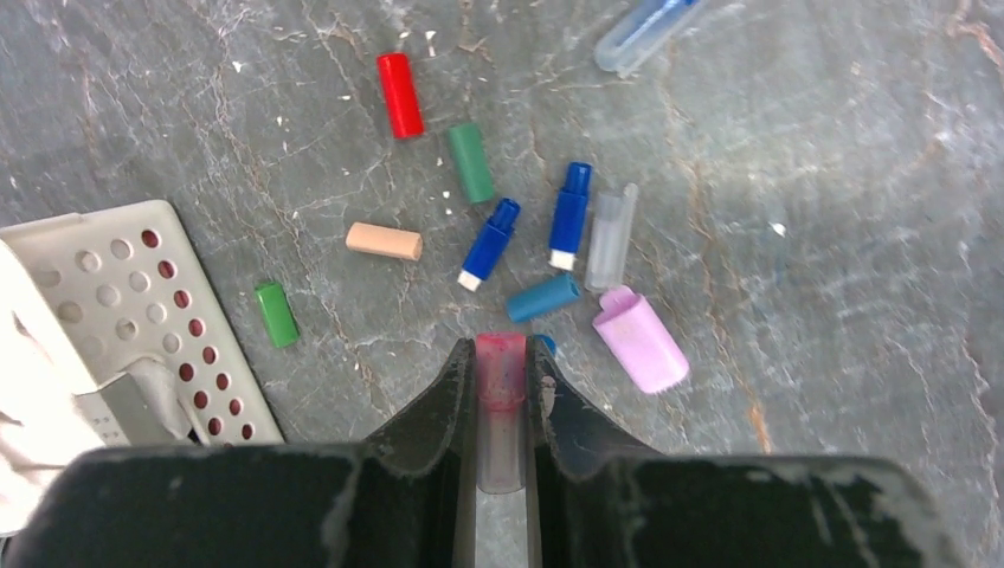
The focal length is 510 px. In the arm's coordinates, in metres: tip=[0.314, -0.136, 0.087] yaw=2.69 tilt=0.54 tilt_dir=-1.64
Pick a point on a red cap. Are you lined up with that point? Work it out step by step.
Red cap: at (392, 62)
Where the gripper would land: (543, 264)
Error right in the image: about -0.056 m
Error up in the image: about 0.079 m
Image right, in the arm's axes = (cos(yaw), sin(yaw)) = (cos(2.69), sin(2.69)) = (-0.900, 0.436)
Image up, in the arm's axes = (-sin(yaw), cos(yaw)) = (-0.436, -0.900)
Move = error right * image right + error up * image up = -0.056 * (-0.900, 0.436) + 0.079 * (-0.436, -0.900) = (0.016, -0.096) m
Target = tip + move = (0.314, -0.136) + (0.016, -0.096) = (0.330, -0.232) m
Length of the move = sqrt(0.016^2 + (-0.096)^2) = 0.097 m
Lined up (within 0.02 m)? 0.097 >= 0.02, so no
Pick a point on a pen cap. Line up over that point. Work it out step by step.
Pen cap: at (629, 326)
Where the gripper would land: (543, 264)
Error right in the image: about 0.038 m
Error up in the image: about -0.018 m
Image right, in the arm's axes = (cos(yaw), sin(yaw)) = (cos(2.69), sin(2.69)) = (-0.900, 0.436)
Image up, in the arm's axes = (-sin(yaw), cos(yaw)) = (-0.436, -0.900)
Move = error right * image right + error up * image up = 0.038 * (-0.900, 0.436) + (-0.018) * (-0.436, -0.900) = (-0.026, 0.033) m
Target = tip + move = (0.314, -0.136) + (-0.026, 0.033) = (0.288, -0.103) m
Length of the move = sqrt((-0.026)^2 + 0.033^2) = 0.042 m
Lined up before moving (within 0.02 m)? 0.042 >= 0.02, so no
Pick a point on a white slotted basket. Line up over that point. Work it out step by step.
White slotted basket: at (109, 260)
Where the gripper would land: (543, 264)
Error right in the image: about -0.164 m
Error up in the image: about 0.008 m
Image right, in the arm's axes = (cos(yaw), sin(yaw)) = (cos(2.69), sin(2.69)) = (-0.900, 0.436)
Image up, in the arm's axes = (-sin(yaw), cos(yaw)) = (-0.436, -0.900)
Move = error right * image right + error up * image up = -0.164 * (-0.900, 0.436) + 0.008 * (-0.436, -0.900) = (0.144, -0.079) m
Target = tip + move = (0.314, -0.136) + (0.144, -0.079) = (0.458, -0.215) m
Length of the move = sqrt(0.144^2 + (-0.079)^2) = 0.164 m
Lined up before moving (within 0.02 m)? 0.164 >= 0.02, so no
